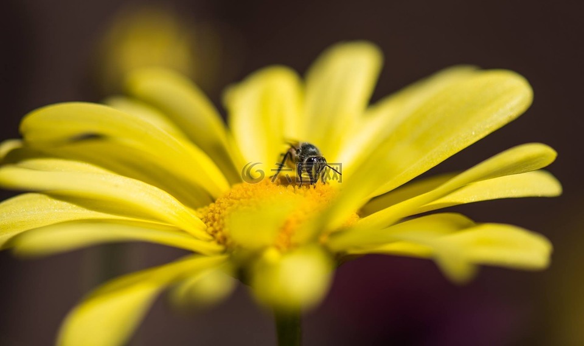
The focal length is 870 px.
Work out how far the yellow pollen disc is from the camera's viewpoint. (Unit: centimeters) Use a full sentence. The yellow pollen disc has a depth from the camera of 7.9 cm.
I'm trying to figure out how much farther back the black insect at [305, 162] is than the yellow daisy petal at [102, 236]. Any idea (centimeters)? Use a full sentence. How much farther the black insect at [305, 162] is than the yellow daisy petal at [102, 236] from the camera: 2.5 cm.
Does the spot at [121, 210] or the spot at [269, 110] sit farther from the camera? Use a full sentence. For the spot at [121, 210] versus the spot at [269, 110], the deeper object is the spot at [269, 110].
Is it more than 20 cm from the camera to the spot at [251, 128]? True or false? False
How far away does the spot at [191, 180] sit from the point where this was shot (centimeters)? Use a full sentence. The distance between the lens and the spot at [191, 180] is 9.1 cm.
